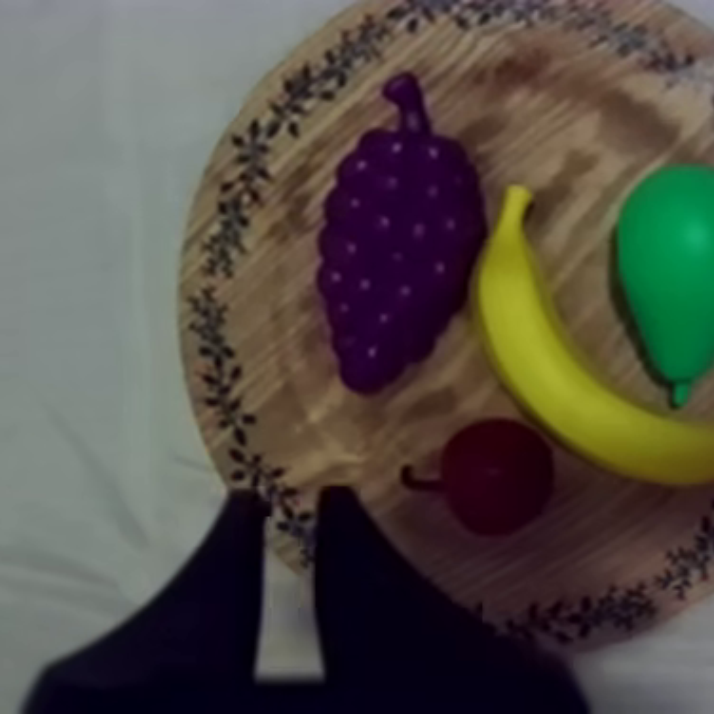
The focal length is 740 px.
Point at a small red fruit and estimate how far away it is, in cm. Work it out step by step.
Pixel: (498, 475)
Edges: (452, 509), (544, 438)
Size in pixels = sqrt((544 - 452)**2 + (509 - 438)**2) = 116 px
Actual size ~ 4.9 cm
Depth = focal length * actual size / size in pixels = 740 * 4.9 / 116 = 31.3 cm
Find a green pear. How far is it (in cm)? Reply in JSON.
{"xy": [688, 257], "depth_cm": 23.2}
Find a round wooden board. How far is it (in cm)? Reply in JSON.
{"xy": [582, 116], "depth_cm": 29.8}
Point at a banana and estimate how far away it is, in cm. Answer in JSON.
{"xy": [563, 371], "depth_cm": 28.0}
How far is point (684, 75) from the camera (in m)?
0.27
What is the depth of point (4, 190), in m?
0.46
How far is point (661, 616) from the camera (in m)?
0.29
